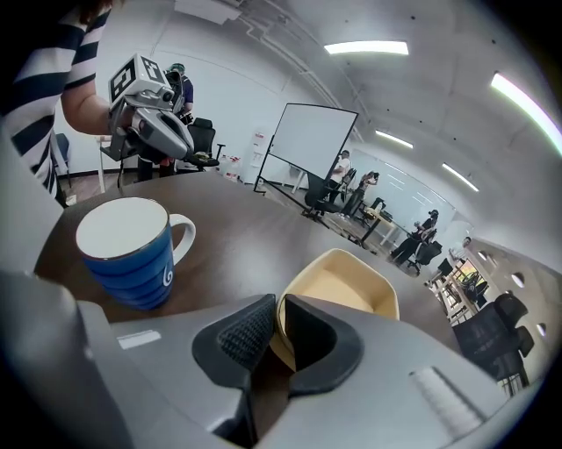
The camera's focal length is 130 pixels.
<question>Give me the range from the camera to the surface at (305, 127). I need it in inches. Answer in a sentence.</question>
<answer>From the lens, the surface at (305, 127) is about 64 inches away.</answer>
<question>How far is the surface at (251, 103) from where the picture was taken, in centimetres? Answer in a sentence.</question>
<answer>Measured from the camera, the surface at (251, 103) is 216 centimetres away.</answer>
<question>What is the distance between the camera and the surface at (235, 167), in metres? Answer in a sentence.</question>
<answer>The surface at (235, 167) appears at a camera distance of 2.46 metres.</answer>
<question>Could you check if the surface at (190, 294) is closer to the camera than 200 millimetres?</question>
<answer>yes</answer>
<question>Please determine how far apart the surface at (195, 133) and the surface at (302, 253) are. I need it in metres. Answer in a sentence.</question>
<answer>Measured point to point, the surface at (195, 133) and the surface at (302, 253) are 2.77 metres apart.</answer>
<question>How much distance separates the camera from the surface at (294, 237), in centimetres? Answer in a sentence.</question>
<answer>Looking through the camera, the surface at (294, 237) is about 35 centimetres away.</answer>
